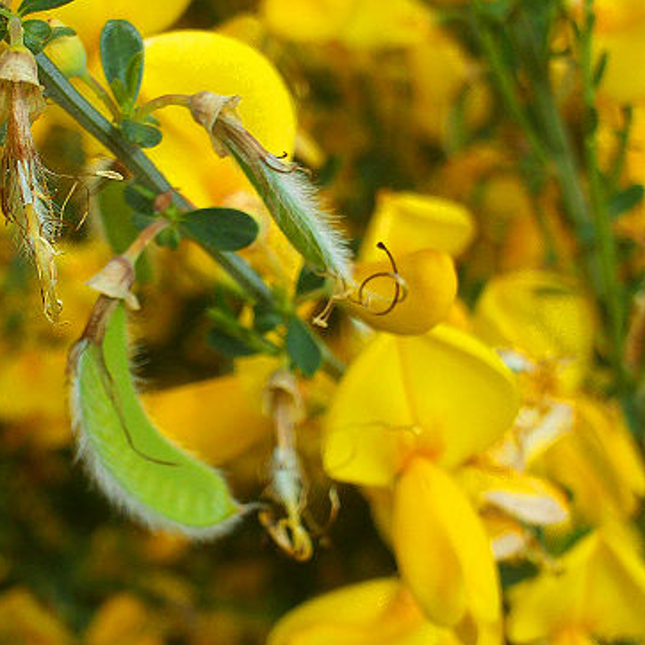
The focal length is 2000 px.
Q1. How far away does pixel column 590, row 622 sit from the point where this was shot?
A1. 22 cm from the camera.

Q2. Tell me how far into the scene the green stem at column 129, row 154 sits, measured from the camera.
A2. The green stem at column 129, row 154 sits about 16 cm away.

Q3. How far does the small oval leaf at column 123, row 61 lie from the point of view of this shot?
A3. The small oval leaf at column 123, row 61 sits about 16 cm away.

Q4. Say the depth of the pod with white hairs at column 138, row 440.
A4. About 16 cm.

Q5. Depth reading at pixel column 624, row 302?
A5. Close to 24 cm.

